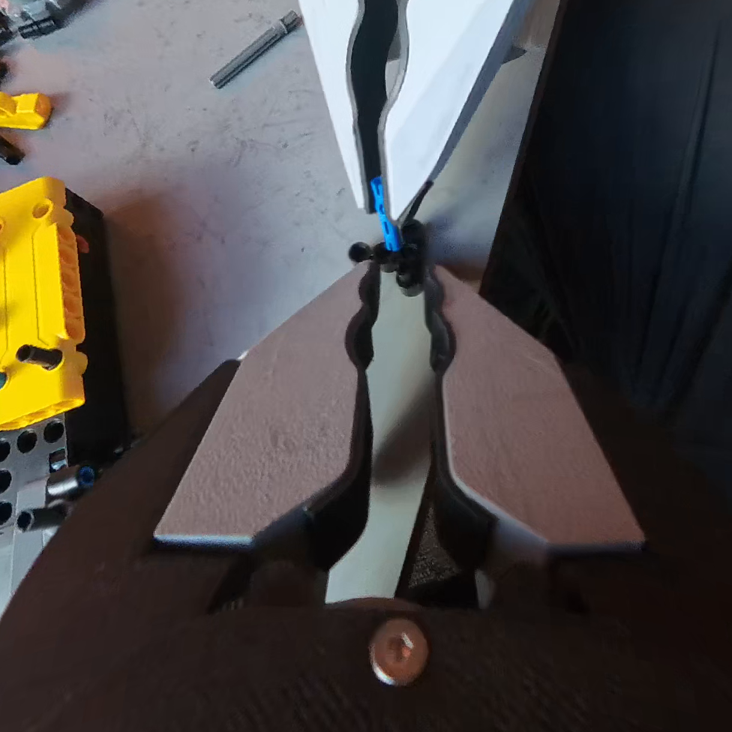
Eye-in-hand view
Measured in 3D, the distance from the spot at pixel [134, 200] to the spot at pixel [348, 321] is 0.126m.
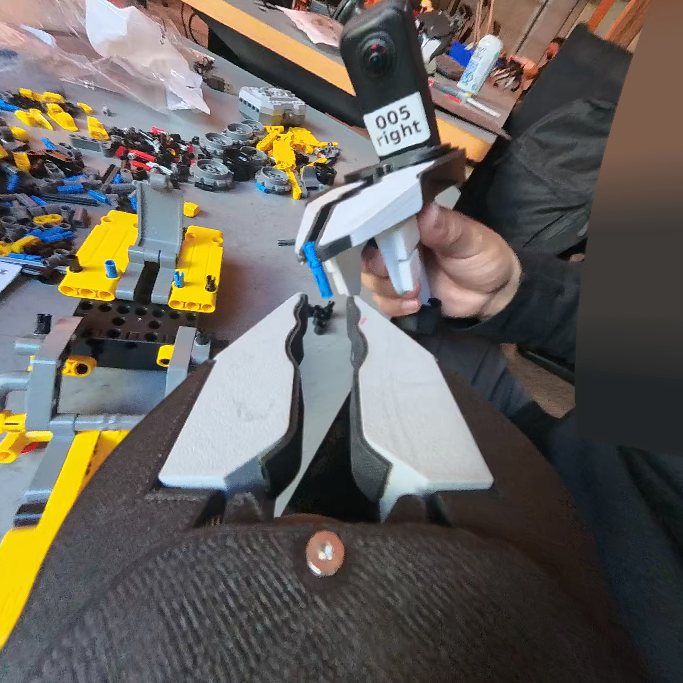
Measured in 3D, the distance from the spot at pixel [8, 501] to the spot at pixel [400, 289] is 0.191m.
